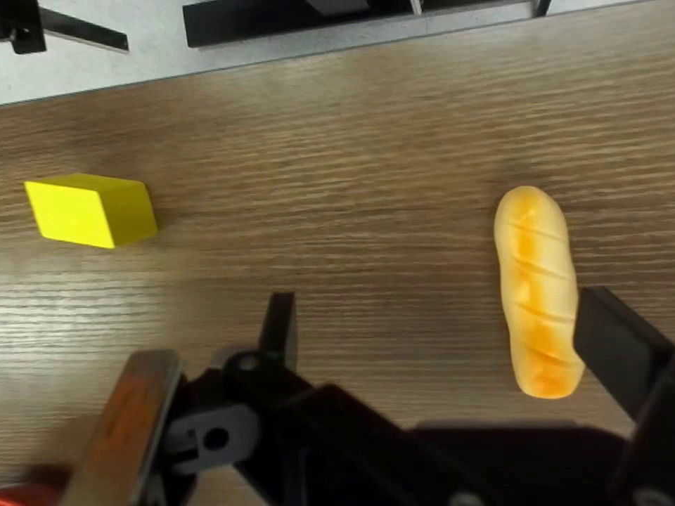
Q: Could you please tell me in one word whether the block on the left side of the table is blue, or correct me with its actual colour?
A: Yellow
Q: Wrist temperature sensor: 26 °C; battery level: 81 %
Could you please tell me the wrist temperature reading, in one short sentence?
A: The wrist temperature is 26 °C.
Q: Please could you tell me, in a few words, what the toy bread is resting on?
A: A wooden-look surface
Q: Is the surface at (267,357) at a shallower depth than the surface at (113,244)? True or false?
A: true
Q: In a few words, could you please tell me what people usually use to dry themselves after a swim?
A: A towel
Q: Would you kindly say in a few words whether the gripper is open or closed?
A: It is open
